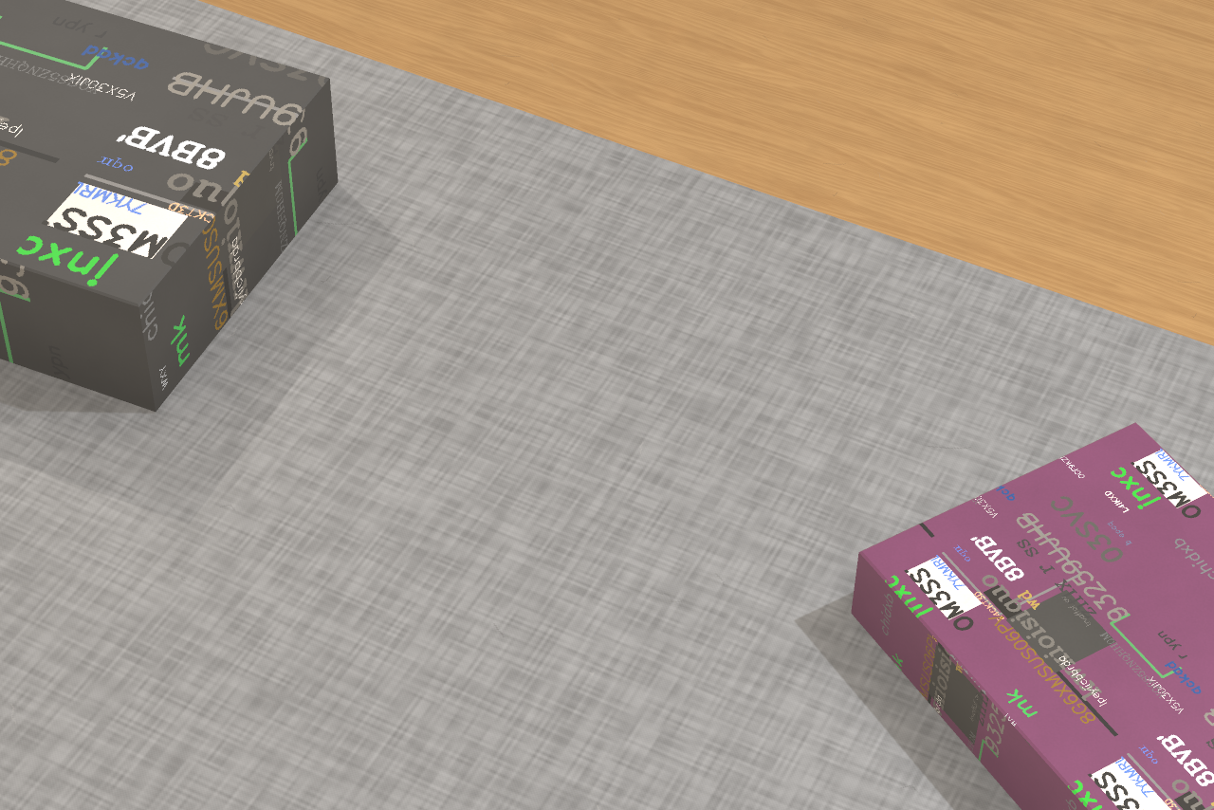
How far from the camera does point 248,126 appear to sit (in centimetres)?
103.3

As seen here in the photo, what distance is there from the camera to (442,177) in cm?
110.2

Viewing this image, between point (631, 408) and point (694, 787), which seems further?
point (631, 408)

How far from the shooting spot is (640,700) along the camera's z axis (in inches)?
35.57

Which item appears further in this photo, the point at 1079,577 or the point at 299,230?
the point at 299,230

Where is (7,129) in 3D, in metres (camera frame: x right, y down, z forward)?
(-0.243, -0.112, 1.029)

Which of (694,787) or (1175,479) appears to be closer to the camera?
(694,787)

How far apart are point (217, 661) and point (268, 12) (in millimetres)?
1661

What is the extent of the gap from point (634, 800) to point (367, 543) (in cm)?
15.3

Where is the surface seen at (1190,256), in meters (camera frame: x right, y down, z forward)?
(0.520, -0.132, 2.261)

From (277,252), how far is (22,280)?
12.2cm

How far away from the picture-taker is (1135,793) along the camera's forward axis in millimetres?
835

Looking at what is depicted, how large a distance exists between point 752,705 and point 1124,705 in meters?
0.131

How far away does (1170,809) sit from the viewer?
0.830 meters

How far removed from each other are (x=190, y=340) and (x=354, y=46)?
148.6 cm

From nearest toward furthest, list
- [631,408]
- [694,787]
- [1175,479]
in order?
1. [694,787]
2. [1175,479]
3. [631,408]

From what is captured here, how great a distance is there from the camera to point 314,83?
3.454ft

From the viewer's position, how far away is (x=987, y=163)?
2347mm

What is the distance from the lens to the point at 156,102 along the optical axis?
104.3 centimetres

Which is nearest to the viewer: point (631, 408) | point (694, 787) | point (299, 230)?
point (694, 787)

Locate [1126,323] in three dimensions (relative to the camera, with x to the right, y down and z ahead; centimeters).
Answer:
(21.3, -3.3, 104.3)

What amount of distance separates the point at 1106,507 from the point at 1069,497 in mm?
14

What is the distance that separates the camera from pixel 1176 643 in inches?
34.62
